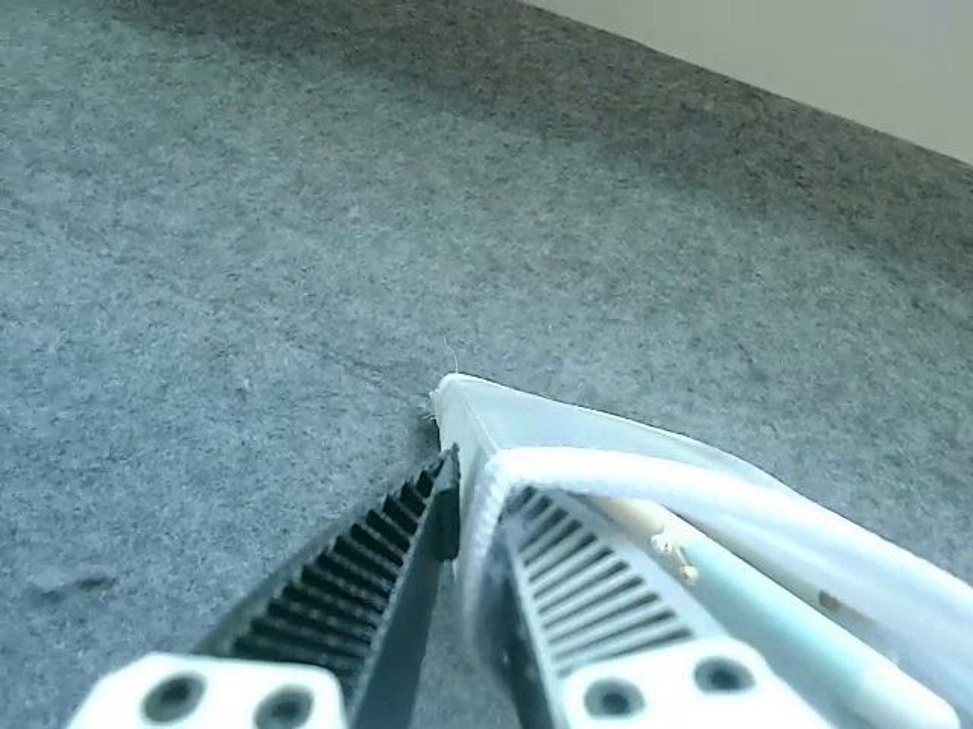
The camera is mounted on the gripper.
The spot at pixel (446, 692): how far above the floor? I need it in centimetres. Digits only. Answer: 0.0
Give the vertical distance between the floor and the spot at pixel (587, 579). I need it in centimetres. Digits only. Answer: 18.1
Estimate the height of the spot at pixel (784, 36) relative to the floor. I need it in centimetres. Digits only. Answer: 3.3
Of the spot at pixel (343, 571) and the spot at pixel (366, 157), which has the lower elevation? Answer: spot at pixel (366, 157)
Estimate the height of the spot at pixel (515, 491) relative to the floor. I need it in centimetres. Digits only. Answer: 16.8
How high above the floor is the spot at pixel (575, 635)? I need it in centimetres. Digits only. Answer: 18.8
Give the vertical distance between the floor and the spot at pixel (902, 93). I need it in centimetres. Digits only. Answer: 2.5
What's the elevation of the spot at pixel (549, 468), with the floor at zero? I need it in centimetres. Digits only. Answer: 17.0
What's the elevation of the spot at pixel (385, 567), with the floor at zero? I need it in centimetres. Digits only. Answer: 17.7
